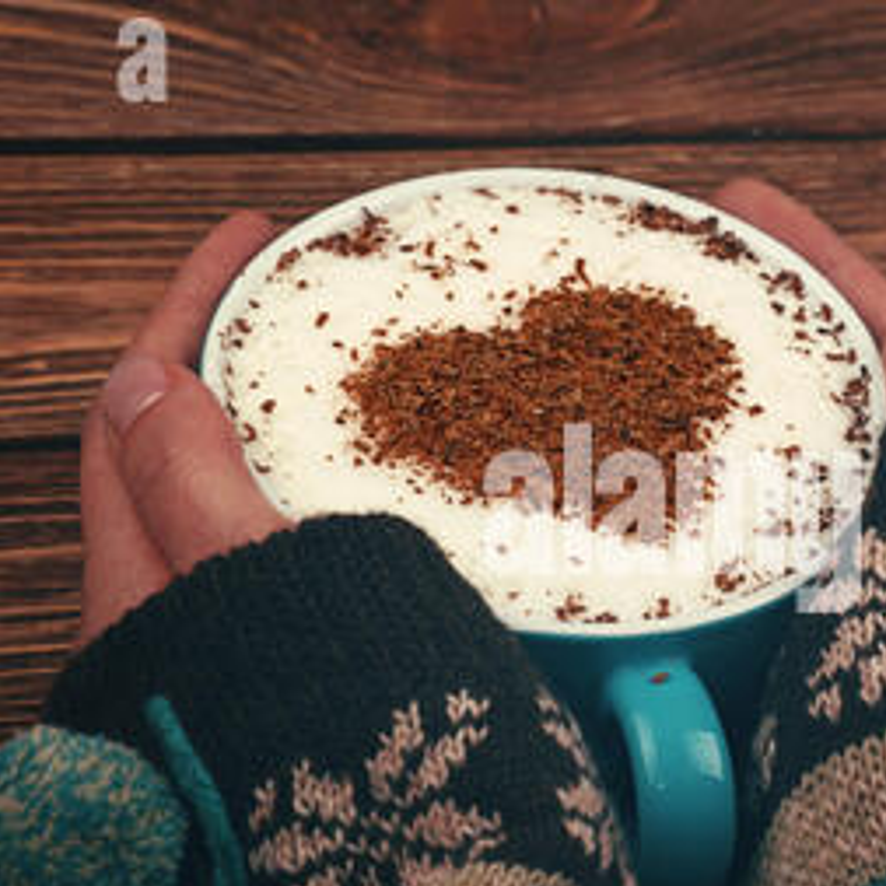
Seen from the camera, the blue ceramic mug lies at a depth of 363 millimeters.
